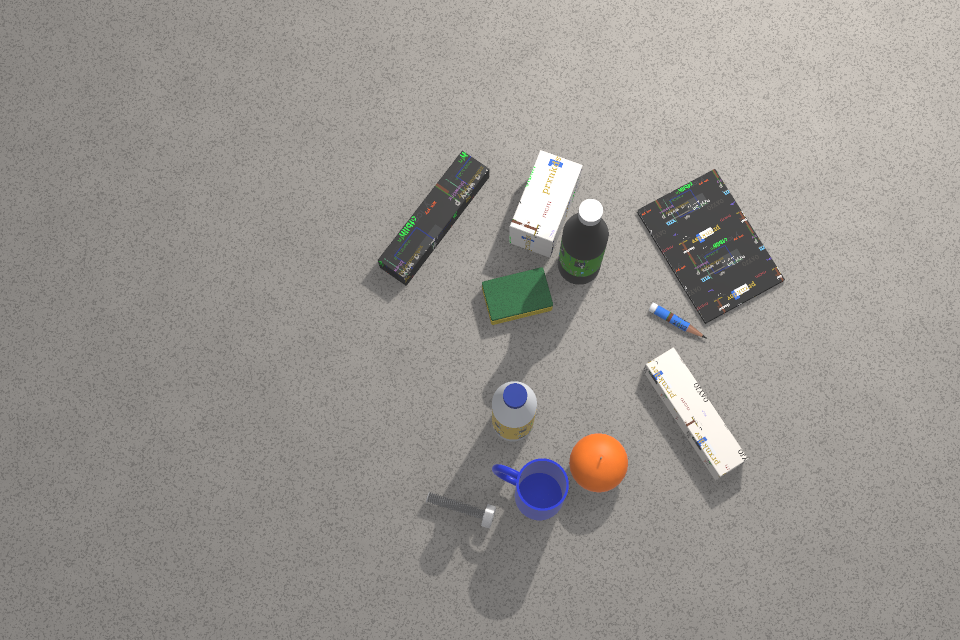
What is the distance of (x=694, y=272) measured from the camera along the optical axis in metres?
1.906

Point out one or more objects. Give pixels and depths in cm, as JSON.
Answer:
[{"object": "book", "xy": [710, 246], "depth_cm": 191.5}, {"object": "box", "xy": [694, 414], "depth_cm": 182.5}]

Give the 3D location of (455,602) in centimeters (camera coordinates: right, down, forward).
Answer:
(-3.2, 37.2, 180.5)

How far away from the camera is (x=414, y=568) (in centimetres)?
181.6

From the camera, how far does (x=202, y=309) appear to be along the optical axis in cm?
190.7

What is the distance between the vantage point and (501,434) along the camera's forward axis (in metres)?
1.831

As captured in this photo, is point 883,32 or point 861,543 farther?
point 883,32

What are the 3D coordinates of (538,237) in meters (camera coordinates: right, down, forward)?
(0.079, -0.112, 1.855)

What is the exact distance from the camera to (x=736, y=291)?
6.228 feet

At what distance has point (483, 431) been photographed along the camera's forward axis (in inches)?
73.29

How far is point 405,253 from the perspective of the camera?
188.6 cm

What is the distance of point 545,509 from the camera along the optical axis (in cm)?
172.2

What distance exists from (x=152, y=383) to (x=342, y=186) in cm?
38.2

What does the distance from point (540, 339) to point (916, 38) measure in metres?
0.715

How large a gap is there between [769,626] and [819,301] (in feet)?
1.478

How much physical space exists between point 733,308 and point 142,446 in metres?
0.832
